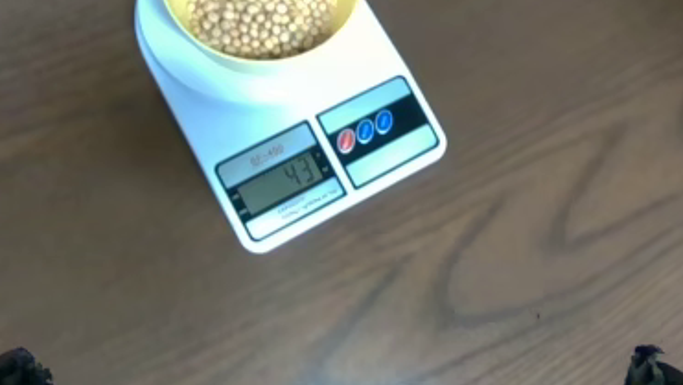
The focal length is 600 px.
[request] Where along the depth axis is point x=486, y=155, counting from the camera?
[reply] 16.4 inches
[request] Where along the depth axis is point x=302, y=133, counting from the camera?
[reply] 15.1 inches
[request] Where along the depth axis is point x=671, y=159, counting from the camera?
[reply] 17.0 inches
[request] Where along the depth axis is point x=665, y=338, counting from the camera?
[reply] 15.6 inches
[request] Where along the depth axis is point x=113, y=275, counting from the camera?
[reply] 14.6 inches
